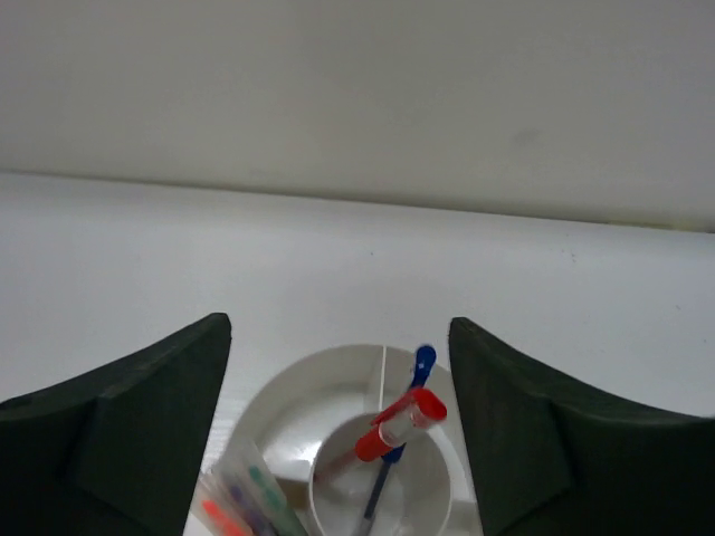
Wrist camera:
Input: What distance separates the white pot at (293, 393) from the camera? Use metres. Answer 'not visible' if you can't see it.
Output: Roughly 0.237 meters
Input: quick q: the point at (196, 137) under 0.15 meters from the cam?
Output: No
